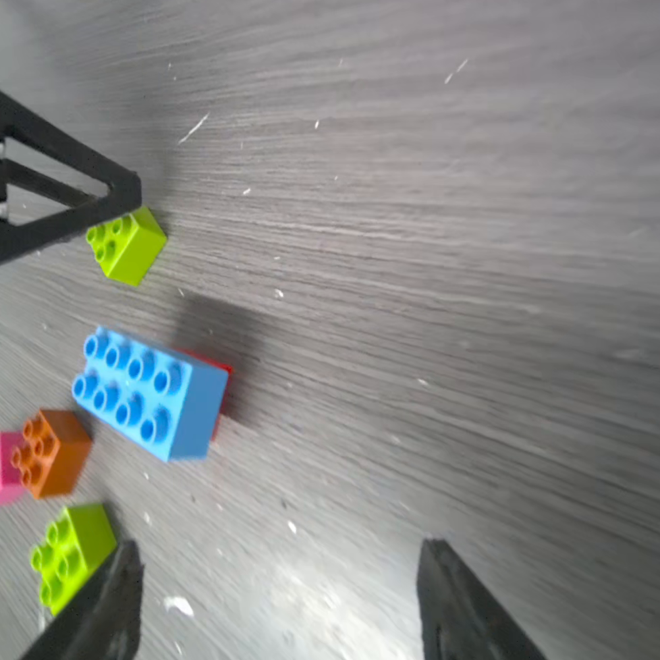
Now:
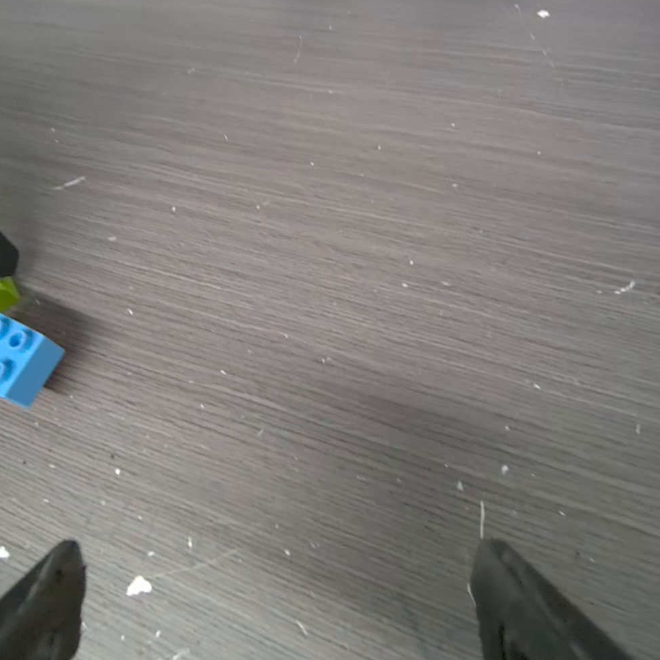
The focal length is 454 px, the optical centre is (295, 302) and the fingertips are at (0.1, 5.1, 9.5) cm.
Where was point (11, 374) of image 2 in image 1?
[168, 430]
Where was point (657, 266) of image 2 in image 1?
out of view
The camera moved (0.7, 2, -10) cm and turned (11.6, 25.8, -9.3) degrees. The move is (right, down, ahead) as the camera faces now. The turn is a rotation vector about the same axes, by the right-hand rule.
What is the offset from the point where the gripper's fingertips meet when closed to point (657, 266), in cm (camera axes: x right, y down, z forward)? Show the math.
Match in image 1: out of view, so can't triangulate
Depth by eye ≈ 22.9 cm
Right of the camera ≈ 18.4 cm
Down from the camera ≈ -1.7 cm
From the fingertips = (right, down, depth) - fingertips = (18.4, -1.7, 22.9) - (0.1, 5.1, 9.5) = (18.3, -6.8, 13.4) cm
If I closed now, would that point be between the fingertips? no
